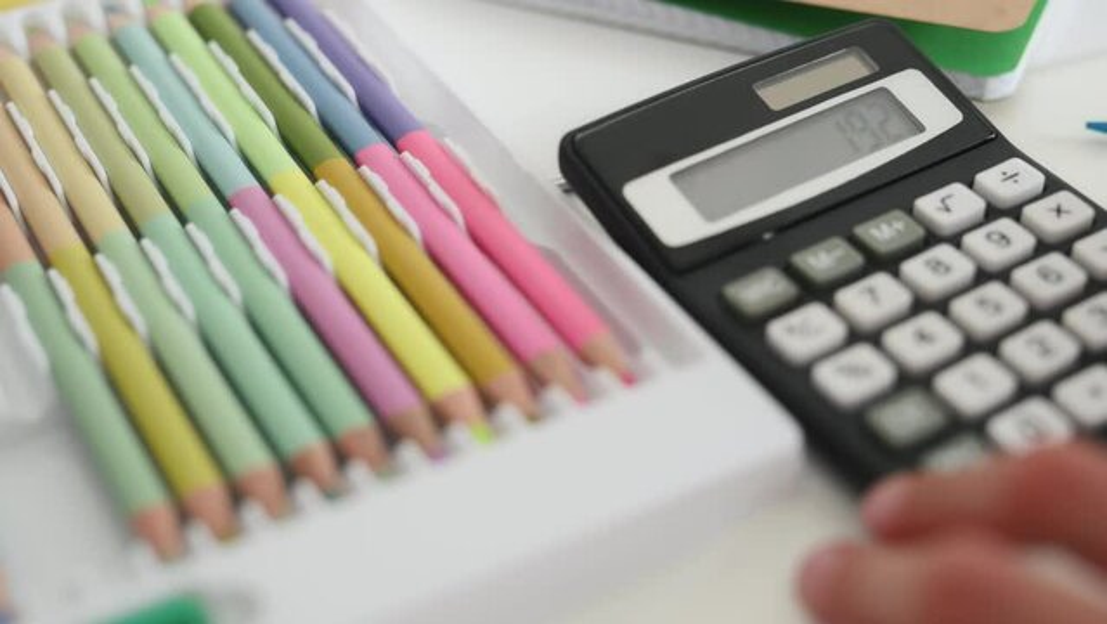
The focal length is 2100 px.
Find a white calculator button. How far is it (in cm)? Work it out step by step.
Location: (976, 385)
Edge pixels: (934, 389), (1017, 382)
Apparent size = sqrt((1017 - 934)^2 + (389 - 382)^2) = 83 px
True size: about 1.9 cm
Distance = focal length * true size / apparent size = 2100 * 1.9 / 83 = 48.1 cm
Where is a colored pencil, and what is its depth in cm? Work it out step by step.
Location: (149, 293)
Edge pixels: (11, 61), (274, 512)
Apparent size = sqrt((274 - 11)^2 + (512 - 61)^2) = 522 px
True size: about 12.5 cm
Distance = focal length * true size / apparent size = 2100 * 12.5 / 522 = 50.3 cm
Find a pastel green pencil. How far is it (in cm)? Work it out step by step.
Location: (220, 259)
Edge pixels: (75, 23), (328, 491)
Apparent size = sqrt((328 - 75)^2 + (491 - 23)^2) = 532 px
True size: about 12.8 cm
Distance = focal length * true size / apparent size = 2100 * 12.8 / 532 = 50.5 cm
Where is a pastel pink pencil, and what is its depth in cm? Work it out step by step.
Location: (293, 262)
Edge pixels: (116, 16), (432, 453)
Apparent size = sqrt((432 - 116)^2 + (453 - 16)^2) = 539 px
True size: about 13.1 cm
Distance = focal length * true size / apparent size = 2100 * 13.1 / 539 = 51.0 cm
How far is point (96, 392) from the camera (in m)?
0.49
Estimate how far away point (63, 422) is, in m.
0.50
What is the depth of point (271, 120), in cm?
56.2
